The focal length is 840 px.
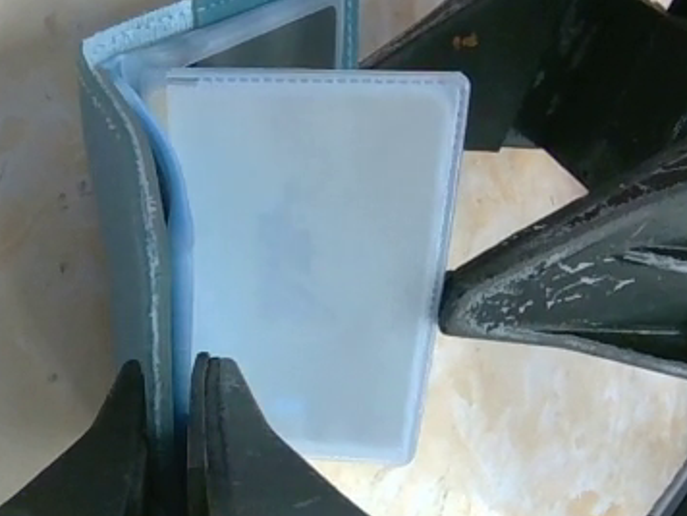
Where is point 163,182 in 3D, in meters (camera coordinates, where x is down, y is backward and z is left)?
(-0.011, -0.124, 0.028)

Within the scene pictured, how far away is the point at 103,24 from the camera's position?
0.196 metres

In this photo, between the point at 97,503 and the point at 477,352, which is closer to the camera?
the point at 97,503

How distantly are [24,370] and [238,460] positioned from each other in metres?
0.105

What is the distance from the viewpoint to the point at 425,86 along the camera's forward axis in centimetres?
15.1

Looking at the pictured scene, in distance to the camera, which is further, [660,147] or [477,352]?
[477,352]

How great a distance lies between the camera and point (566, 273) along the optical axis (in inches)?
6.87

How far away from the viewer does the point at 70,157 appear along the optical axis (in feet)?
0.623

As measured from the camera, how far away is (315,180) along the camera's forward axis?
15.7 centimetres

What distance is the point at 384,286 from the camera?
0.169m

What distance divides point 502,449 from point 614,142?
0.144 m

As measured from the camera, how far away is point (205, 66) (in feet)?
0.529

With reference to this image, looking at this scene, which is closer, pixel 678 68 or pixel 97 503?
pixel 97 503

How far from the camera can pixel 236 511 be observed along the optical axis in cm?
8.1

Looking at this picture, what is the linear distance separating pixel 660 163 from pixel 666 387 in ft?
1.028

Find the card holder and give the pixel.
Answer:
[122, 232]

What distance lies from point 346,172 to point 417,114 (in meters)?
0.016

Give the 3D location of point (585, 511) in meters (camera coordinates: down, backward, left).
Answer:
(0.114, -0.397, -0.106)
